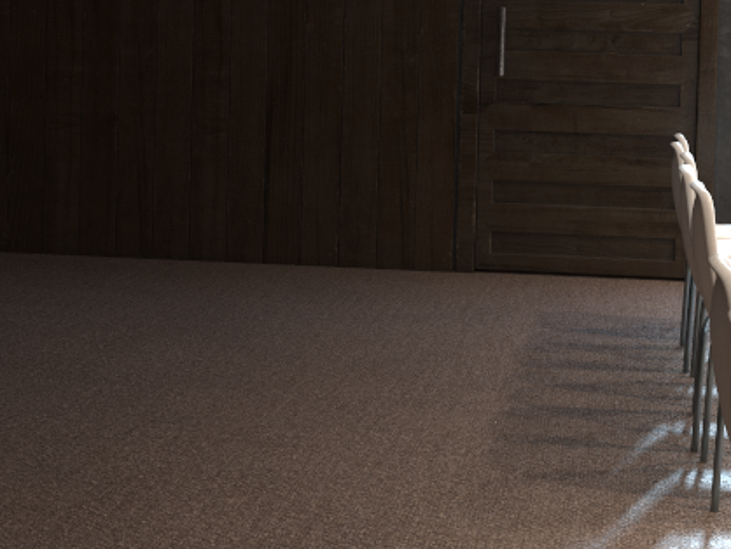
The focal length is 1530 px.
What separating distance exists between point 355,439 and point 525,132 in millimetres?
3711

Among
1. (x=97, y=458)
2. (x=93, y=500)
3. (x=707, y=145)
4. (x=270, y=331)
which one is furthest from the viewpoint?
(x=707, y=145)

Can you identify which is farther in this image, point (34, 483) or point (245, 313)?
point (245, 313)

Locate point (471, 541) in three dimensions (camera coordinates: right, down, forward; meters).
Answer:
(0.28, 0.69, 4.09)

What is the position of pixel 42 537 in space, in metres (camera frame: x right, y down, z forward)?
(-0.81, 0.66, 4.11)

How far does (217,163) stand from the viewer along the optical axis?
8.71 m

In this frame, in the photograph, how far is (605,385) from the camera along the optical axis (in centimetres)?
586

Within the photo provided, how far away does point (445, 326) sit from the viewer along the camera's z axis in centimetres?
700

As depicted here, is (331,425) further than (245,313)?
No

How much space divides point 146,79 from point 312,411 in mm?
3802

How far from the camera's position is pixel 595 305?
7.59m

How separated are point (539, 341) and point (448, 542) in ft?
8.81

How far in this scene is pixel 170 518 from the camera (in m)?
4.27

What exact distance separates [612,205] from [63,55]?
3216 mm

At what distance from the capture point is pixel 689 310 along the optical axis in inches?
239

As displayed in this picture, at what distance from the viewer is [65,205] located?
8.92 m

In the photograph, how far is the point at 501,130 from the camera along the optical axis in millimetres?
8445

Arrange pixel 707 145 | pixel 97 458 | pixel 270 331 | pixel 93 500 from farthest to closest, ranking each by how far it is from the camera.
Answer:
1. pixel 707 145
2. pixel 270 331
3. pixel 97 458
4. pixel 93 500

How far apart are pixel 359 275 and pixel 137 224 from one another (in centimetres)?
136

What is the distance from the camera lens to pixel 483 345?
6583mm

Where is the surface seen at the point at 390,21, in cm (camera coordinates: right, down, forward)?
(14, -140, 841)

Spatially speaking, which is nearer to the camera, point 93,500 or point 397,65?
point 93,500

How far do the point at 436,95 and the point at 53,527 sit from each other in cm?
469
